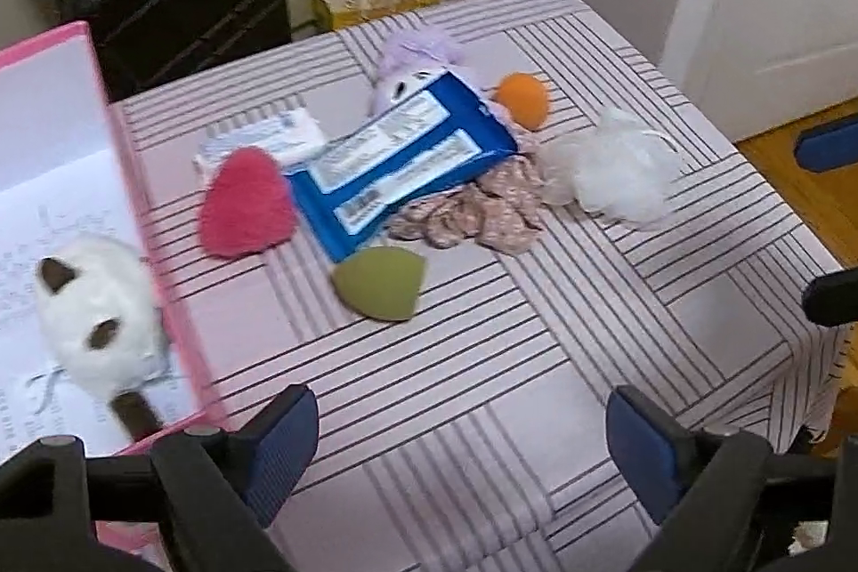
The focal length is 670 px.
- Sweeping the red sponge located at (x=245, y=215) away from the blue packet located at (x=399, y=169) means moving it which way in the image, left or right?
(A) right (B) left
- (B)
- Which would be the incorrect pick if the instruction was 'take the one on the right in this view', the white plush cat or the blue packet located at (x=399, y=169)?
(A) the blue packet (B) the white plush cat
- (B)
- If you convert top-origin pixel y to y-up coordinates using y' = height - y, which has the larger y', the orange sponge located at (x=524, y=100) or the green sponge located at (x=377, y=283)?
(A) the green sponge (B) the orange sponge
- (B)
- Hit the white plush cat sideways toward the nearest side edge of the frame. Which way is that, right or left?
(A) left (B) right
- (A)
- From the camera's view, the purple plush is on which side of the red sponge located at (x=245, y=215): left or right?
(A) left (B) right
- (B)
